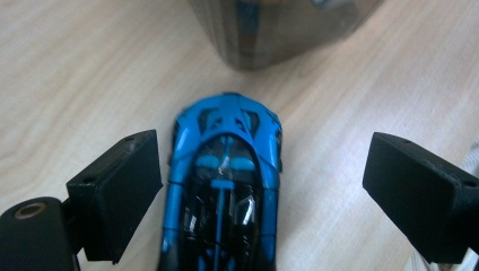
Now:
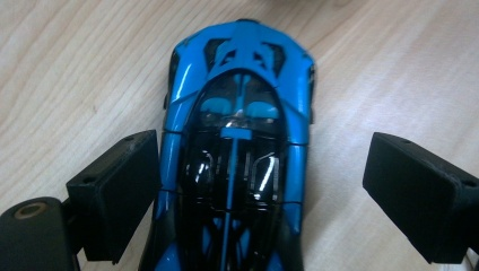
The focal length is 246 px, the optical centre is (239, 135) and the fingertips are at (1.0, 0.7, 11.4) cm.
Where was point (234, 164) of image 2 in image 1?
[221, 207]
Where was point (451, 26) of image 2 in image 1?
[388, 89]
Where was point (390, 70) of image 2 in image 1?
[344, 124]
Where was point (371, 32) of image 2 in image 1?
[327, 95]
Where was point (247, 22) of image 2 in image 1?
[231, 95]
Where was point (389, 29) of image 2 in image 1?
[342, 93]
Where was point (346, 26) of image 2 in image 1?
[308, 91]
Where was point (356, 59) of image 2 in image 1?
[317, 117]
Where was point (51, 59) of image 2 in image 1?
[76, 123]
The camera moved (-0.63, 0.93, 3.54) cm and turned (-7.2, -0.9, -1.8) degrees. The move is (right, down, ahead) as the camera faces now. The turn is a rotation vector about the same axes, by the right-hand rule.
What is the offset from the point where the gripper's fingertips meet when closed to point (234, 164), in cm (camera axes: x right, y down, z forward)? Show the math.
Match in image 1: (221, 207)
Lens distortion: small
Corrected for the turn = (221, 207) rotated by (7.2, 0.9, 1.8) degrees = (224, 174)
Disparity in x = 224 - 234 = -10 px
Pixels from centre = 224 - 239 = -15 px
Depth = (focal length * move right - pixels from centre * move ahead) / disparity = (246 * (-0.63) - (-15) * 3.54) / (-10) = (-154.98 - (-53.1)) / (-10) = -101.88 / (-10) = 10.2 cm
Right of the camera = (x - centre x) * depth / focal length = (234 - 239) * 10.2 / 246 = -0.2 cm
Down from the camera = (y - centre y) * depth / focal length = (164 - 135) * 10.2 / 246 = 1.2 cm
From the fingertips = (right, down, depth) - fingertips = (-0.2, 1.2, 10.2) - (1.0, 0.7, 11.4) = (-1.2, 0.5, -1.2) cm
If I closed now, would that point be between the fingertips? yes
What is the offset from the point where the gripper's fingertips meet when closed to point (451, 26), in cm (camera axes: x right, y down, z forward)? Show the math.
Match in image 1: (388, 89)
Lens distortion: small
Corrected for the turn = (388, 89) rotated by (7.2, 0.9, 1.8) degrees = (400, 60)
Disparity in x = 400 - 451 = -51 px
Pixels from centre = 400 - 239 = 161 px
Depth = (focal length * move right - pixels from centre * move ahead) / disparity = (246 * (-0.63) - 161 * 3.54) / (-51) = (-154.98 - 569.94) / (-51) = -724.92 / (-51) = 14.2 cm
Right of the camera = (x - centre x) * depth / focal length = (451 - 239) * 14.2 / 246 = 12.2 cm
Down from the camera = (y - centre y) * depth / focal length = (26 - 135) * 14.2 / 246 = -6.3 cm
From the fingertips = (right, down, depth) - fingertips = (12.2, -6.3, 14.2) - (1.0, 0.7, 11.4) = (11.2, -7.0, 2.8) cm
If I closed now, would that point be between the fingertips? no
